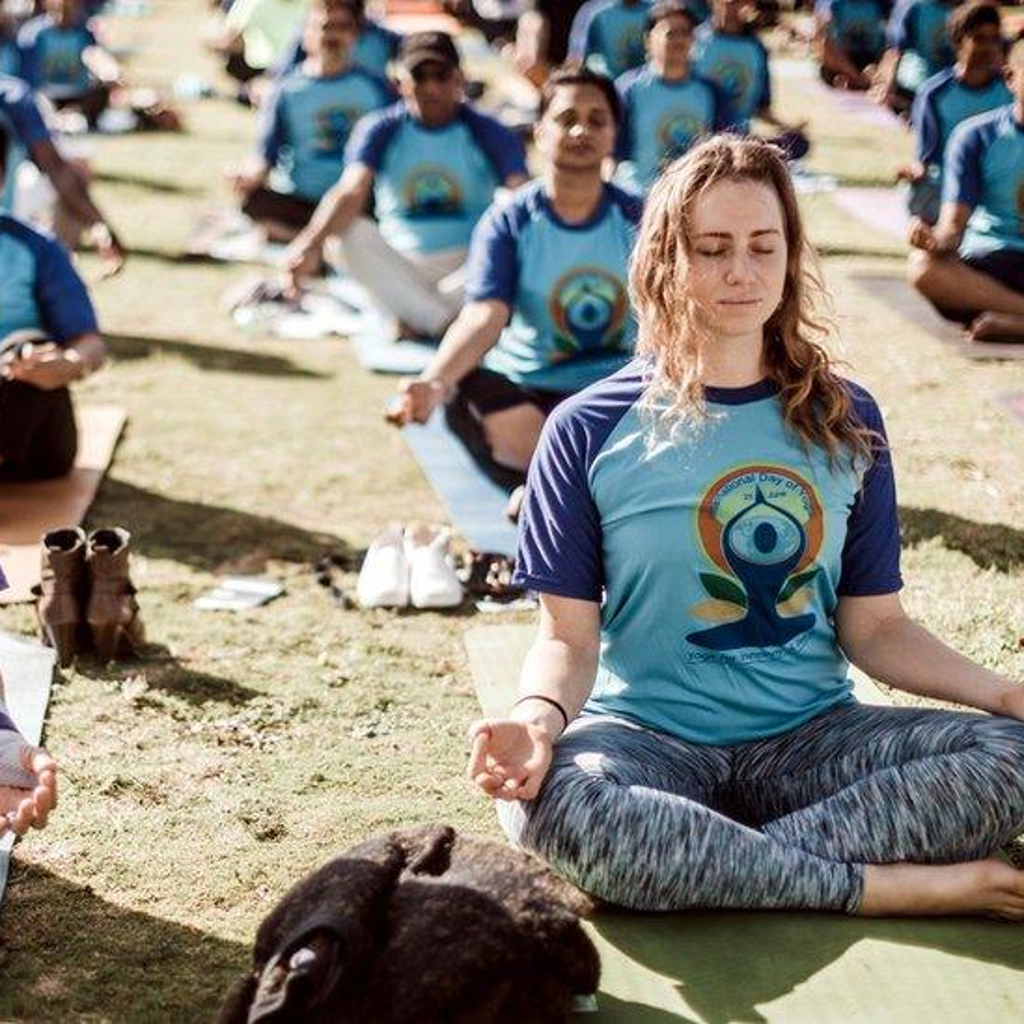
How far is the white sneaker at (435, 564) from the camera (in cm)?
605.1
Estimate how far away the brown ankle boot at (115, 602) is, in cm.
550.8
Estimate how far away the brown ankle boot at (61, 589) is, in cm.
551.6
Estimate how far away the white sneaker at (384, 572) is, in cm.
610.9
